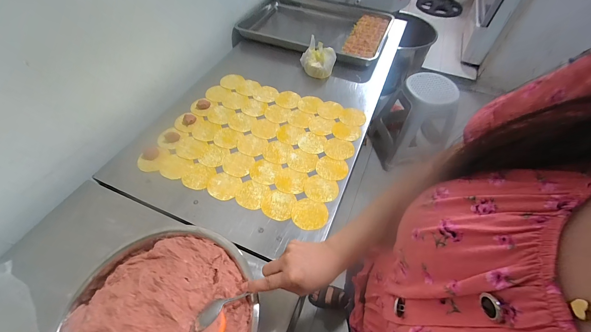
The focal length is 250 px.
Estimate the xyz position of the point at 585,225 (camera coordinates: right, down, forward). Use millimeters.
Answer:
(166, 34, 144)

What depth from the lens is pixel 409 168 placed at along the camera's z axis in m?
1.654

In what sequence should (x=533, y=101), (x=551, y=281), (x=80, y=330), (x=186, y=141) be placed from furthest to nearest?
(x=186, y=141) > (x=80, y=330) > (x=533, y=101) > (x=551, y=281)

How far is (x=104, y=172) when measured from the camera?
65.2 centimetres

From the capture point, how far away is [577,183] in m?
0.153

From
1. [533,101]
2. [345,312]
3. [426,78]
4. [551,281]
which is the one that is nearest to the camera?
[551,281]

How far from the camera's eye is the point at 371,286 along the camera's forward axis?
35.3 centimetres

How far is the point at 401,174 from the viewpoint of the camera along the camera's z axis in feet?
5.499

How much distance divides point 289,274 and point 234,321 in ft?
0.373

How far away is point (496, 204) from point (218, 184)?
1.865 ft

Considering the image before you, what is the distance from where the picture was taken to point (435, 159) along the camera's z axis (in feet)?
5.373

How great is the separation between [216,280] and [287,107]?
0.560 m

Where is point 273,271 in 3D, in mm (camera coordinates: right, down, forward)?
(-31, 146, 351)

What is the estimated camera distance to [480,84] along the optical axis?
1.911 meters

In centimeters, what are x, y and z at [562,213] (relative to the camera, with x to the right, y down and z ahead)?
(15.9, 2.8, 15.0)

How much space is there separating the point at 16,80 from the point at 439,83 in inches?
64.24

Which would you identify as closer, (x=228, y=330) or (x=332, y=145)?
(x=228, y=330)

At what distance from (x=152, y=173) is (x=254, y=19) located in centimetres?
104.7

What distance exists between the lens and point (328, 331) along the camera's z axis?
1087 mm

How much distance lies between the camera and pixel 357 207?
5.447 feet

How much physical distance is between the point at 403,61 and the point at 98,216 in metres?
1.601

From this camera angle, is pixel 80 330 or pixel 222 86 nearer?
pixel 80 330
